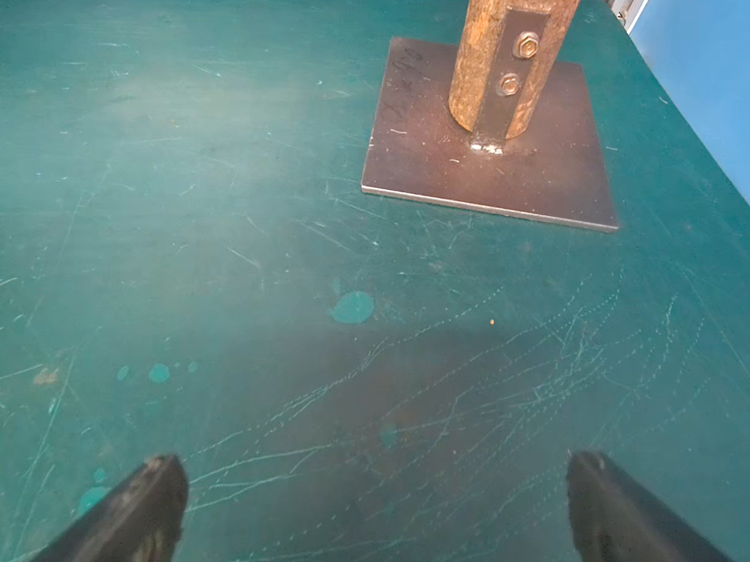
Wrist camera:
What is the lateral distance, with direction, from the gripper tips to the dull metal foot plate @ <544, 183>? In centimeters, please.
right 10.5
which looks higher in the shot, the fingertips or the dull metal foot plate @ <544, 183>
the dull metal foot plate @ <544, 183>
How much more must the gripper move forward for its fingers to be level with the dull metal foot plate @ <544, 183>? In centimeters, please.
17.6
